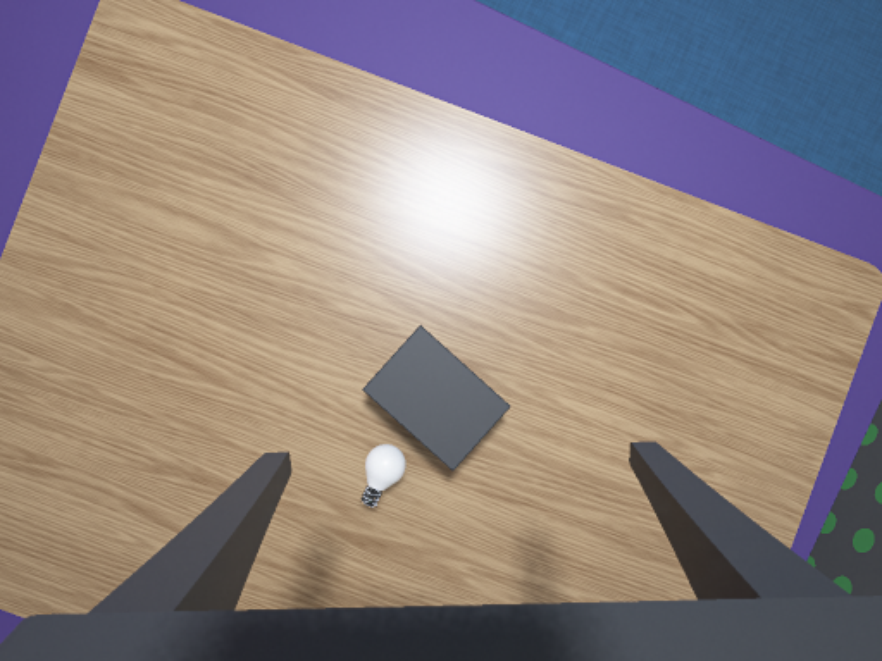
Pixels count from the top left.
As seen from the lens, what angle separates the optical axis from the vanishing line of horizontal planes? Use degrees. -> 89
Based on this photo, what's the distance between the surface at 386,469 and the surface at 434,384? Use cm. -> 6.4
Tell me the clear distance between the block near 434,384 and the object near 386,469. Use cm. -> 1.7
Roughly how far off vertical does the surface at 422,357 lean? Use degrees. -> 90
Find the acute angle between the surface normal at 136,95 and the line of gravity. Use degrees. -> 0
